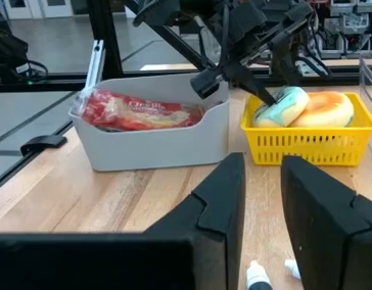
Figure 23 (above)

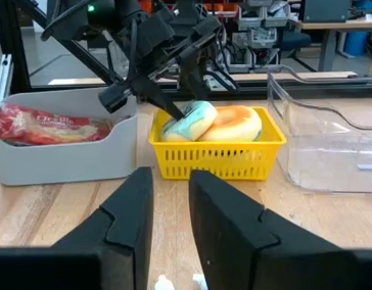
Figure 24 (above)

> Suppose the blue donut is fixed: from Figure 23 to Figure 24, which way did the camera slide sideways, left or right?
Right.
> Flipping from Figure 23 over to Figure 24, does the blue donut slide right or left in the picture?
Left.
